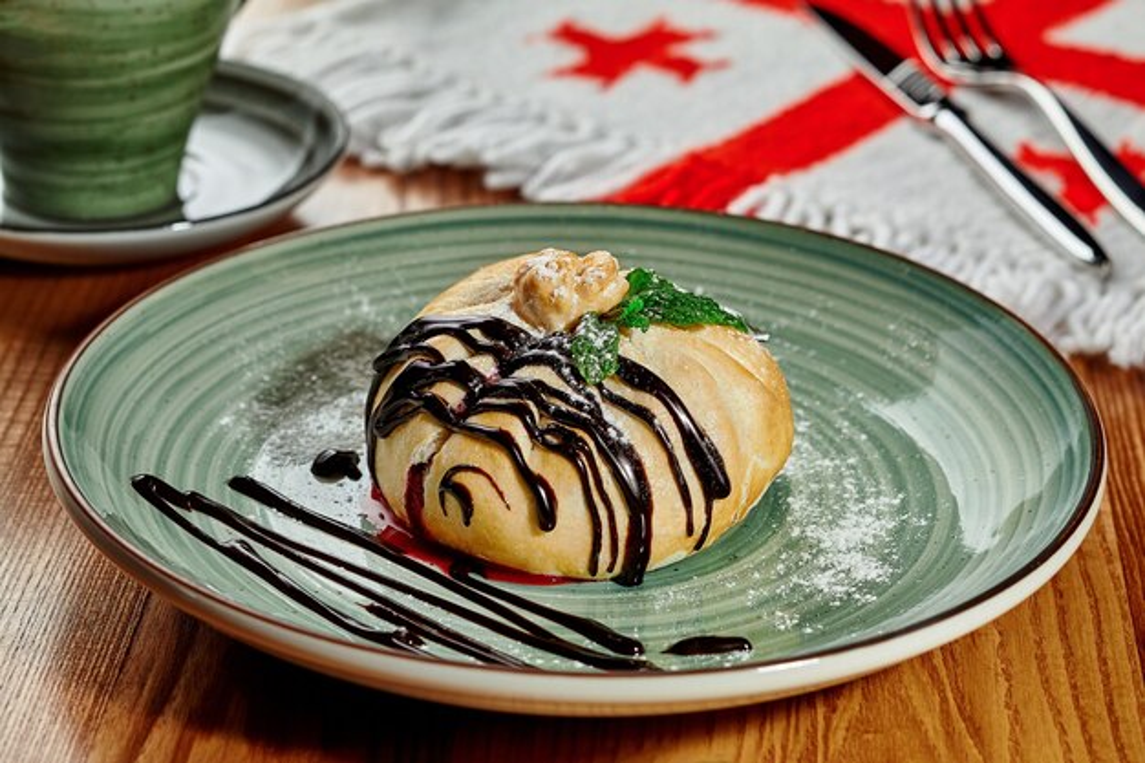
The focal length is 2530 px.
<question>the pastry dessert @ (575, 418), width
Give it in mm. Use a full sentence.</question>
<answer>The physical width of the pastry dessert @ (575, 418) comes out to 93mm.</answer>
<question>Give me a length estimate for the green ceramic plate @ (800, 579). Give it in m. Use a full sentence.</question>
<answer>The span of the green ceramic plate @ (800, 579) along its longest direction is 0.246m.</answer>
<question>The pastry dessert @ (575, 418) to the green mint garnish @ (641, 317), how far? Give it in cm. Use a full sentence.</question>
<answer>The green mint garnish @ (641, 317) lies at a distance from the pastry dessert @ (575, 418) of about 3.0cm.</answer>
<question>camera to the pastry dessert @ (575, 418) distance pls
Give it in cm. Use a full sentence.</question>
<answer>Relative to the camera, the pastry dessert @ (575, 418) sits at a depth of 54.7cm.</answer>
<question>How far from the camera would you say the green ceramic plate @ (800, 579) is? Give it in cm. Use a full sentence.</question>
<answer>In this image, the depth of the green ceramic plate @ (800, 579) is roughly 54.4cm.</answer>
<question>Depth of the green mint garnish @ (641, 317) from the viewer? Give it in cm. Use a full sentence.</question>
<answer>Measured from the camera, the green mint garnish @ (641, 317) is 56.1cm away.</answer>
